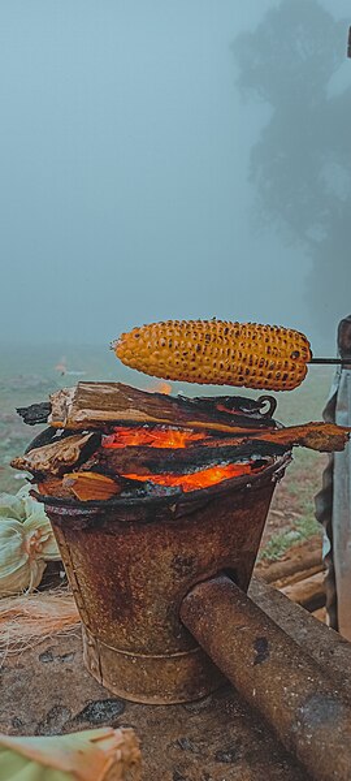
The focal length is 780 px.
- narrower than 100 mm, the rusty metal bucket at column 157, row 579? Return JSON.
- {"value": false}
